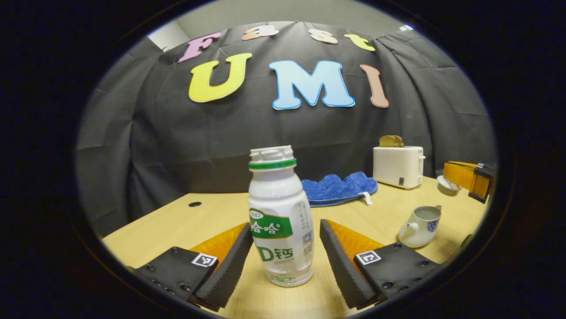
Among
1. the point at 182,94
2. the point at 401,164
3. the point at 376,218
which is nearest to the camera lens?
the point at 376,218

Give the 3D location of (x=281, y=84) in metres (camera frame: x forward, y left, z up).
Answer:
(0.551, 0.015, 0.402)

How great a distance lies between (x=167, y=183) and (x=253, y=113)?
2.146ft

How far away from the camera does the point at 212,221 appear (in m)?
0.356

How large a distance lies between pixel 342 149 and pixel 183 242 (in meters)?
0.686

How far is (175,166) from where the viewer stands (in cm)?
60.6

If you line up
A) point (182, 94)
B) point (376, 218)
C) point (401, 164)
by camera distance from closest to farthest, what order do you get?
1. point (376, 218)
2. point (401, 164)
3. point (182, 94)

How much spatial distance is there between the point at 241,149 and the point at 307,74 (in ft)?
1.658

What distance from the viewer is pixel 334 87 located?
1.801 ft

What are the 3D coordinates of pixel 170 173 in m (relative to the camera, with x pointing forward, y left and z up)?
(0.610, 0.651, -0.067)

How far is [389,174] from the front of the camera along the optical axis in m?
0.464

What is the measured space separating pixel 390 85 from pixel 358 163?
603 mm

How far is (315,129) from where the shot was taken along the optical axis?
581 mm

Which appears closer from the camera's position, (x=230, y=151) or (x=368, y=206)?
(x=368, y=206)

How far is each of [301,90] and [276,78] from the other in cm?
14.0

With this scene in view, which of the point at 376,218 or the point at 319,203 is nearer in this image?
the point at 376,218

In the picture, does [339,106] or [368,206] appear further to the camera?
[339,106]

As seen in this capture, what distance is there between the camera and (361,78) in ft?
1.783

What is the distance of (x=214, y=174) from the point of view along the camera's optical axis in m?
0.614

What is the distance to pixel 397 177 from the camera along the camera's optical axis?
1.386ft

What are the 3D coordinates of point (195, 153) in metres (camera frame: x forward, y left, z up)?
(0.597, 0.436, 0.051)

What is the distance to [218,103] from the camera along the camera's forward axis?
56.4cm

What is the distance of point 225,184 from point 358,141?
2.192 ft
